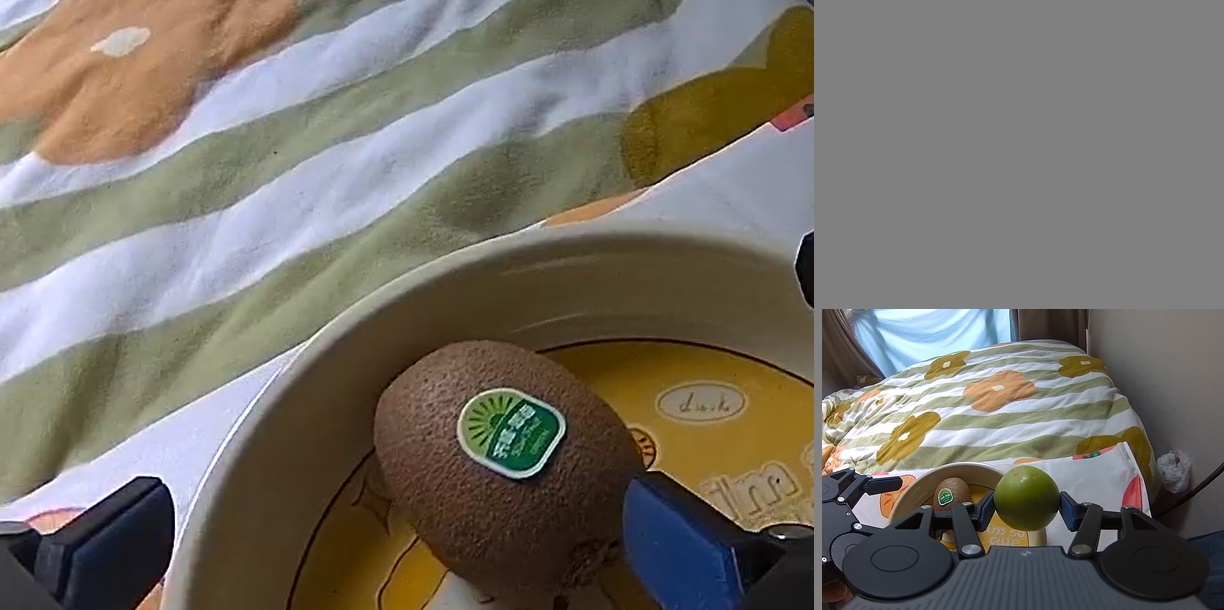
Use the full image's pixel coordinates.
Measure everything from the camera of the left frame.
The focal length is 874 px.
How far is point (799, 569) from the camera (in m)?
0.089
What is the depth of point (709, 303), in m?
0.215
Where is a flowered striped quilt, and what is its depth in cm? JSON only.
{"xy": [110, 89], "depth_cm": 63.3}
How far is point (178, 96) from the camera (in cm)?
62.3
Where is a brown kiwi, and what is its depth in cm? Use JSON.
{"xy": [497, 466], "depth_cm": 16.8}
